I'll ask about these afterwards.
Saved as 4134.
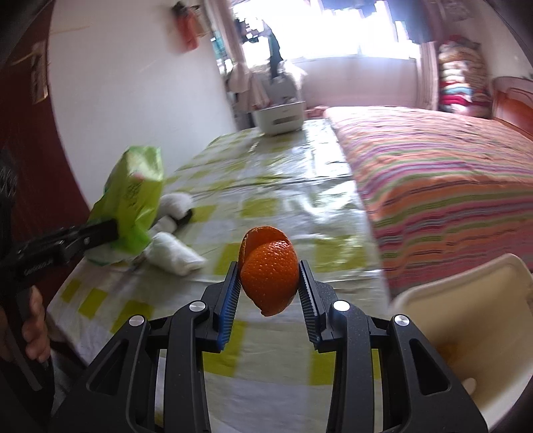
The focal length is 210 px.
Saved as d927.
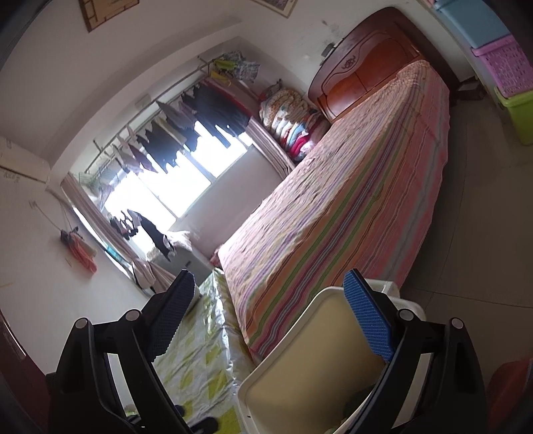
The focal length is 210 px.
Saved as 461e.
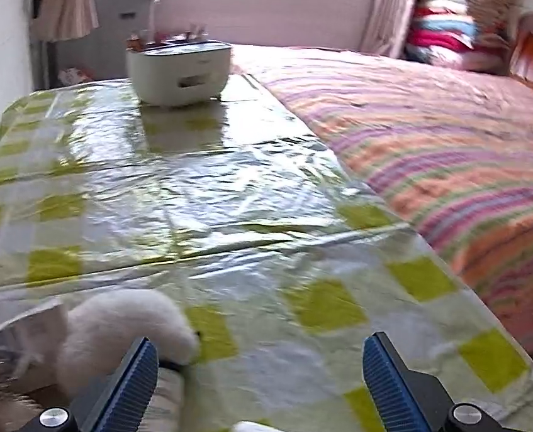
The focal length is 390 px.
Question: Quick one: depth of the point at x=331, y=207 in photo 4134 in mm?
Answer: approximately 286 millimeters

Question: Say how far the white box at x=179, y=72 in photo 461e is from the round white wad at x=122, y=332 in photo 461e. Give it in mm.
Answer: approximately 574 millimeters

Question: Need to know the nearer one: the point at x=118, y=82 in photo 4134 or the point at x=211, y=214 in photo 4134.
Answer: the point at x=211, y=214 in photo 4134

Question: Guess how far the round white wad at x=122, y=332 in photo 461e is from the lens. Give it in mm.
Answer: approximately 217 millimeters

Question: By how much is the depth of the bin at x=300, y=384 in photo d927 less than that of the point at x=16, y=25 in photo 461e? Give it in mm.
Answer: 881 millimeters

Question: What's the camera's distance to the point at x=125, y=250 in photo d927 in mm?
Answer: approximately 1681 millimeters

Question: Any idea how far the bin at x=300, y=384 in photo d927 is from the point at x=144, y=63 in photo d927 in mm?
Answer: approximately 2557 millimeters

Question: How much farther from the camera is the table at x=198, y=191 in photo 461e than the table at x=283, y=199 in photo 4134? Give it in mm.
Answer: 125 millimeters

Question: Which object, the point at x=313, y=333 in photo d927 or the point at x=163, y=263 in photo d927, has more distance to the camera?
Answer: the point at x=163, y=263 in photo d927

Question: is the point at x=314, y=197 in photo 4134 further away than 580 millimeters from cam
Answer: no

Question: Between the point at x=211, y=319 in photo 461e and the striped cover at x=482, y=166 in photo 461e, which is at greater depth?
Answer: the striped cover at x=482, y=166 in photo 461e

